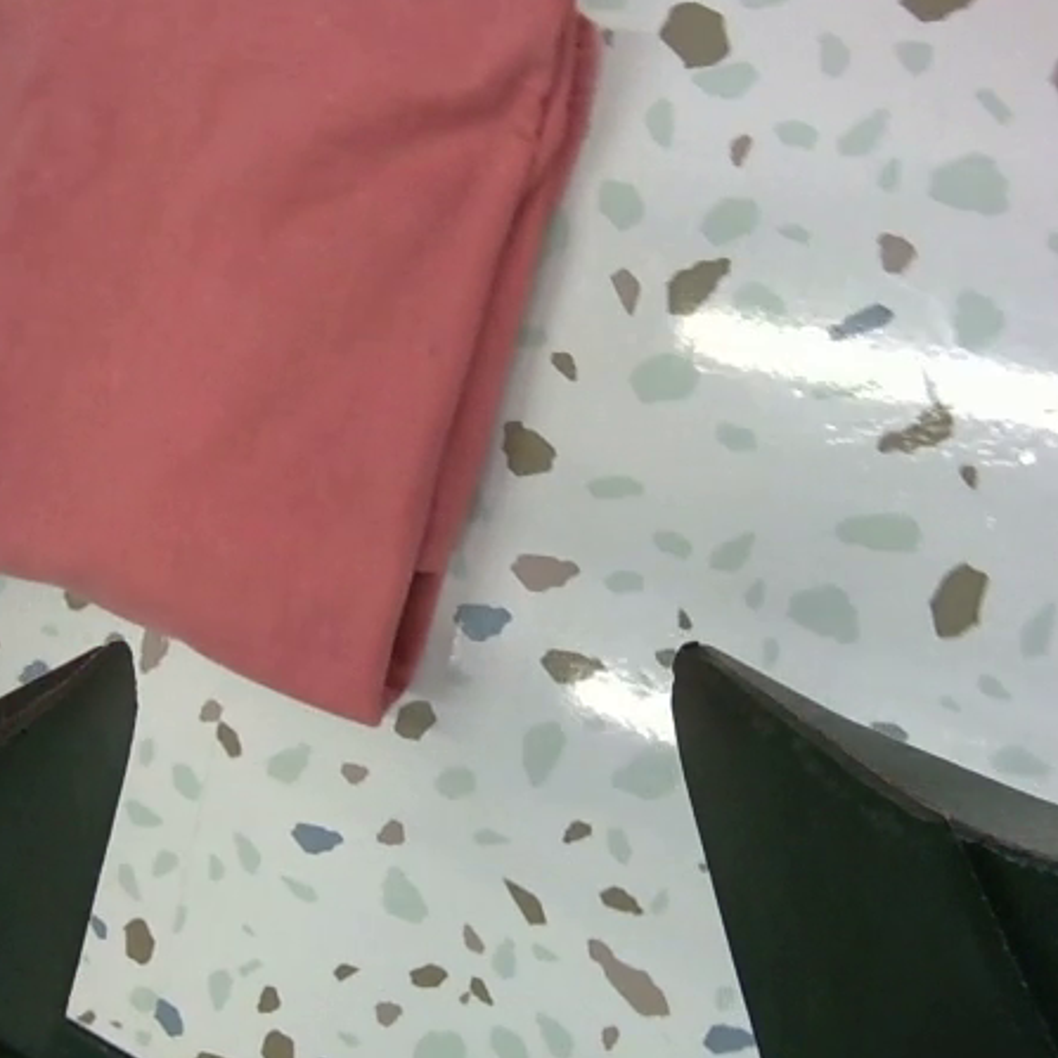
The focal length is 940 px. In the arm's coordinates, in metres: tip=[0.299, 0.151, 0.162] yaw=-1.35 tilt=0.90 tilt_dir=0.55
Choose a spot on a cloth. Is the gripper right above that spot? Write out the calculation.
Cloth: at (157, 346)
Spot straight below the gripper: (590, 597)
Gap right in the picture: about -0.141 m
Gap up in the picture: about 0.082 m
Picture right, in the arm's axes = (cos(yaw), sin(yaw)) = (cos(-1.35), sin(-1.35)) = (0.219, -0.976)
Picture up, in the arm's axes = (-sin(yaw), cos(yaw)) = (0.976, 0.219)
Move = gap right * picture right + gap up * picture up = -0.141 * (0.219, -0.976) + 0.082 * (0.976, 0.219) = (0.049, 0.156) m
Target = tip + move = (0.299, 0.151) + (0.049, 0.156) = (0.348, 0.307) m
Length of the move = sqrt(0.049^2 + 0.156^2) = 0.164 m
Lined up (within 0.02 m)? 0.164 >= 0.02, so no
